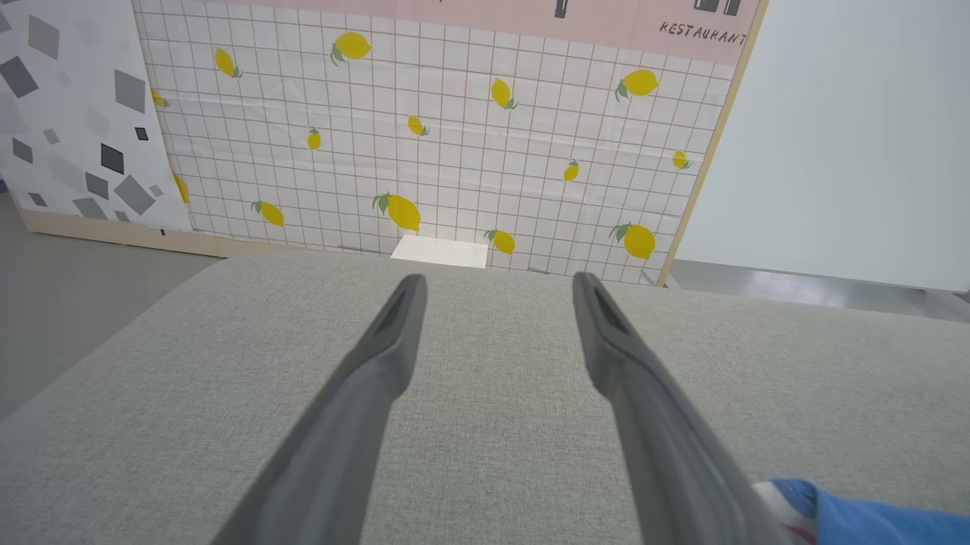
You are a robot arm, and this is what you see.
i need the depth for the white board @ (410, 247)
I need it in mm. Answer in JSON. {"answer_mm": 903}
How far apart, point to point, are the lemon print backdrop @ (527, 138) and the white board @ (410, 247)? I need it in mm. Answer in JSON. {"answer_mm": 378}
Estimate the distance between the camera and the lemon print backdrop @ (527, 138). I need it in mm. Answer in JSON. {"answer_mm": 813}
